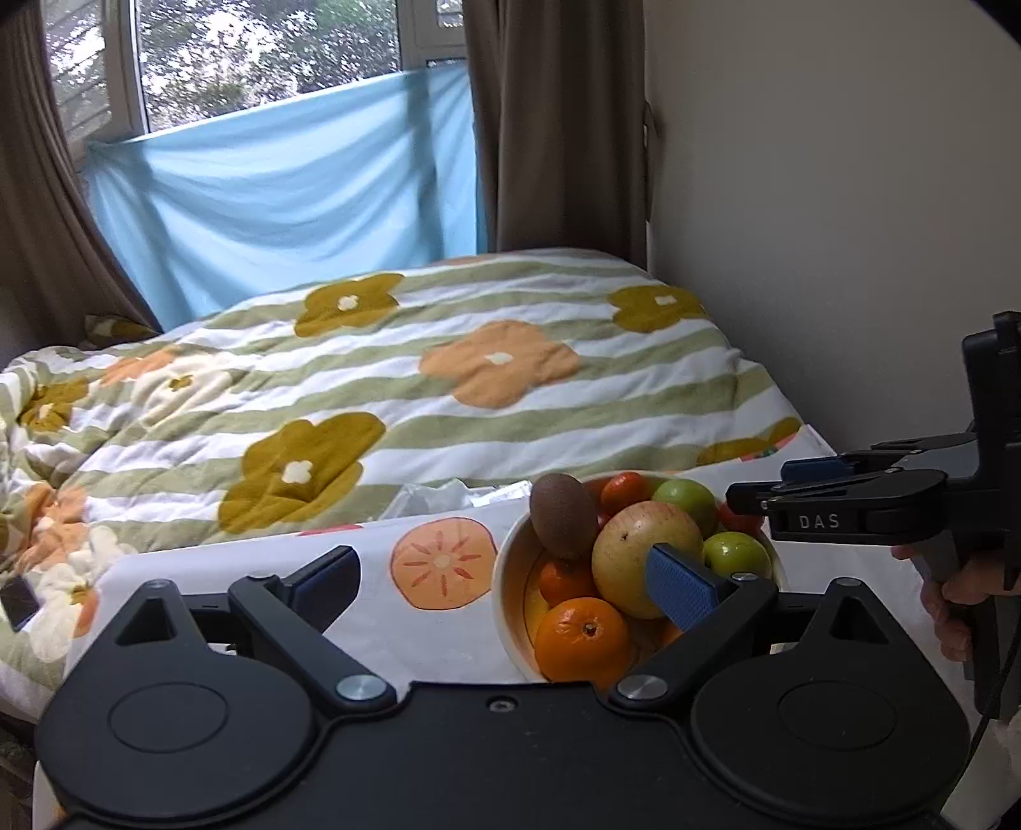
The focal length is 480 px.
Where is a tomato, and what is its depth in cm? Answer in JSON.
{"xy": [629, 488], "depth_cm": 33.2}
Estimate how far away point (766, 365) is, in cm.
100.5
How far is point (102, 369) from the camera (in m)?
0.932
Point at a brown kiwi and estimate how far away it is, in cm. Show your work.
Pixel: (565, 514)
Opposite edges: (564, 474), (564, 558)
Size in pixels = 558 - 474 = 84 px
Physical size ≈ 5.7 cm
Depth = focal length × physical size / size in pixels = 480 × 5.7 / 84 = 32.6 cm
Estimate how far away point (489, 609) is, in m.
0.317
